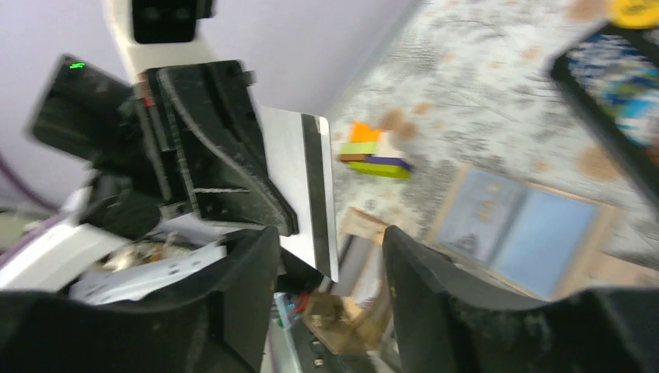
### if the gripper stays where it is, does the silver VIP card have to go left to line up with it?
yes

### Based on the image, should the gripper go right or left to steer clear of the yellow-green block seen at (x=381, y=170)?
left

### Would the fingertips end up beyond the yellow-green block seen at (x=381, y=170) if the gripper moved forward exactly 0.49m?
yes

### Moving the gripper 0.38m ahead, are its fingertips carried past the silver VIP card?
yes

